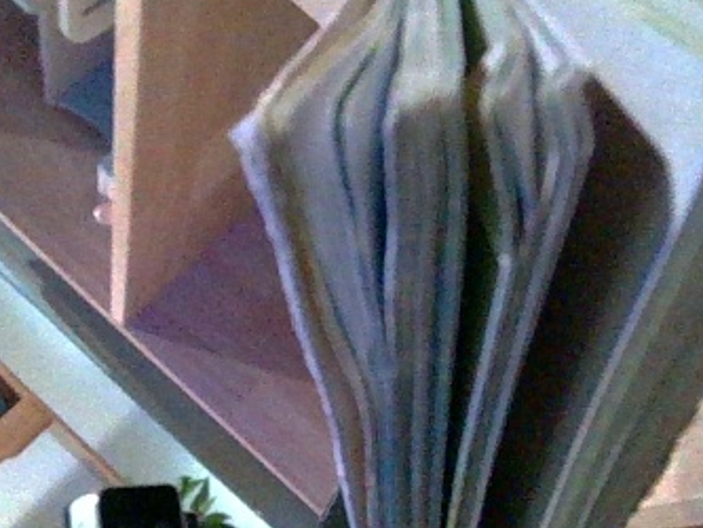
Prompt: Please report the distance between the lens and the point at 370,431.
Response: 6.7 centimetres

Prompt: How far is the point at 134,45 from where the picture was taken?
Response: 41.9 centimetres

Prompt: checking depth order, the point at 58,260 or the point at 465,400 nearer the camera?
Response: the point at 465,400

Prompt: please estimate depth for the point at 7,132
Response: 87.7 centimetres

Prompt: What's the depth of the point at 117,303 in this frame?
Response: 77.8 centimetres

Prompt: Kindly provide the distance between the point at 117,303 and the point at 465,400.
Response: 74.6 centimetres

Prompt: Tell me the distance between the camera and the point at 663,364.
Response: 6.3 centimetres

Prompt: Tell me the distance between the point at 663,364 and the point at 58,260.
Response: 84.0 centimetres

